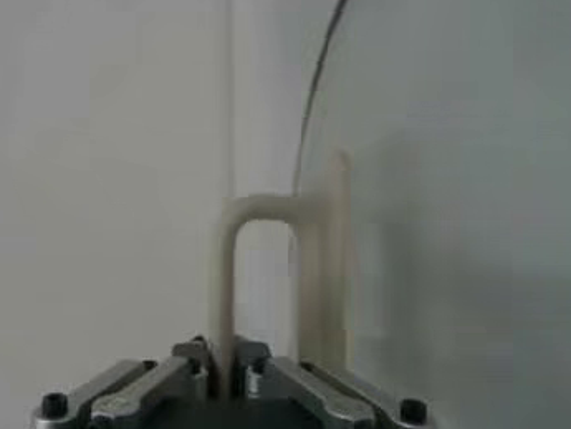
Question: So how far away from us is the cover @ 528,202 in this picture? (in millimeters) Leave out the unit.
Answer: 164

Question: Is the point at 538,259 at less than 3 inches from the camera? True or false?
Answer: false

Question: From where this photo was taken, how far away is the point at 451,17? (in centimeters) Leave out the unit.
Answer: 19.3

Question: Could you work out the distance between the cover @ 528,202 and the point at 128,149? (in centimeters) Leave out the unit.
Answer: 41.2

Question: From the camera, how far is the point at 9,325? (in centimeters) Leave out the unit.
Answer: 48.2

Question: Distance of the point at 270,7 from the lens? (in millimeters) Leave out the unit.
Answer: 393

